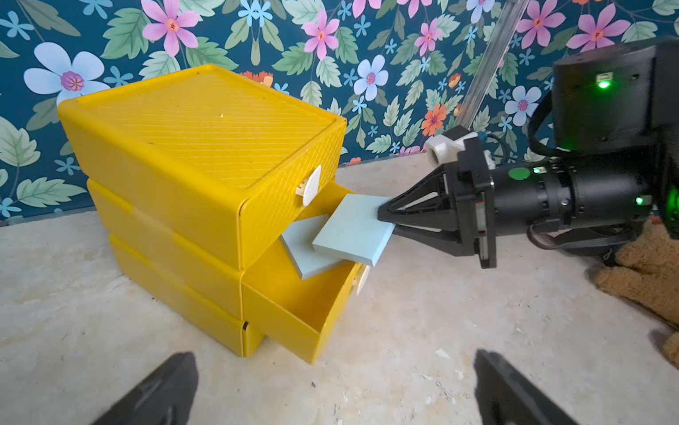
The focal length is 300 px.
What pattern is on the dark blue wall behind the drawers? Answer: Flowers and leaves
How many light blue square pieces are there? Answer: Two
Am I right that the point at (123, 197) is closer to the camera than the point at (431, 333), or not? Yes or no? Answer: Yes
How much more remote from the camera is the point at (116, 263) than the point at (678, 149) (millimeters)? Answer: 236 millimeters
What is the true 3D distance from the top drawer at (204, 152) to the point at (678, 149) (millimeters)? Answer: 326 millimeters
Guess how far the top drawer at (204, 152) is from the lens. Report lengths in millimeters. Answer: 250 millimeters
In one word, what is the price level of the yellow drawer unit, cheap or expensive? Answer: It can't be told from the photo.
